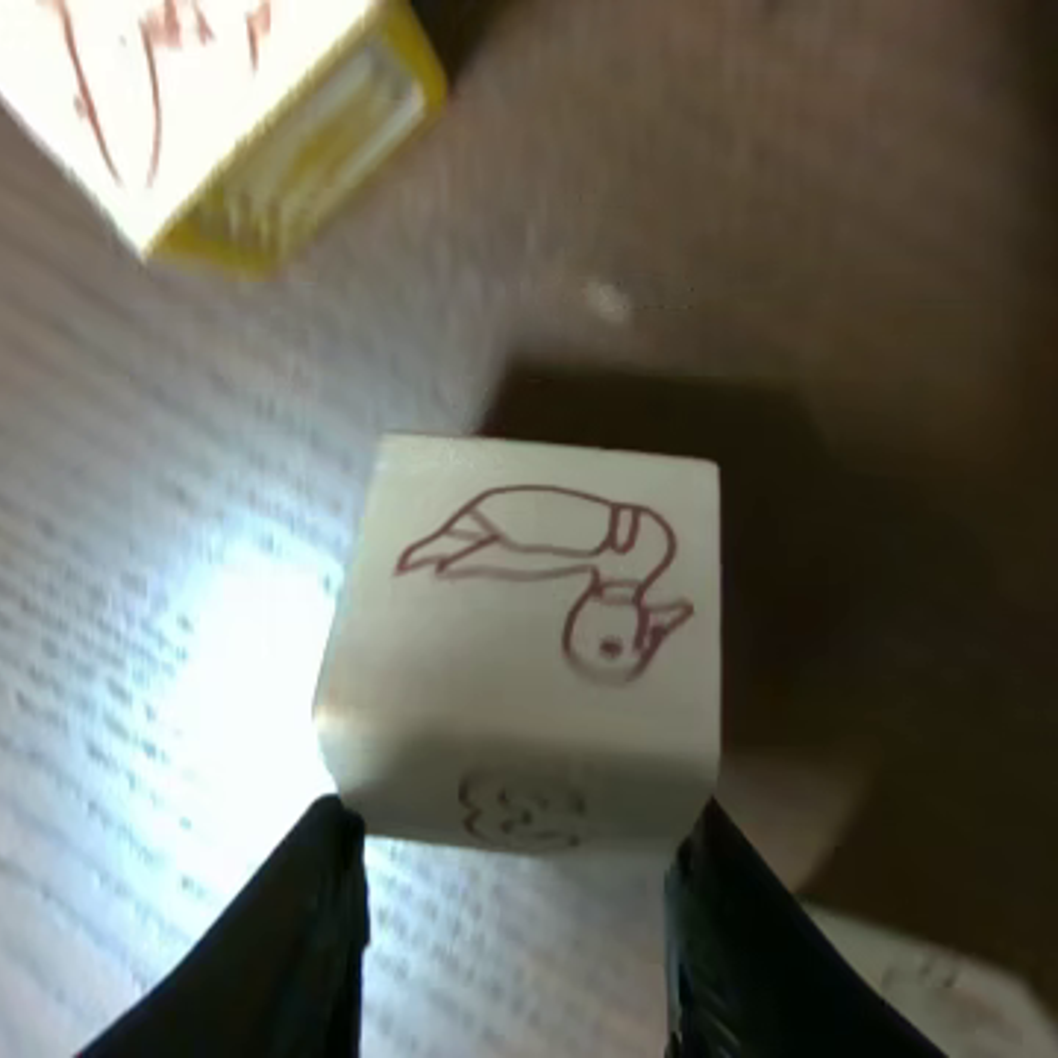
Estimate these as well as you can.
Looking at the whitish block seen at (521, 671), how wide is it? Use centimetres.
3.2 cm
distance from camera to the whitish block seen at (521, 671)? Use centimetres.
7.6 cm
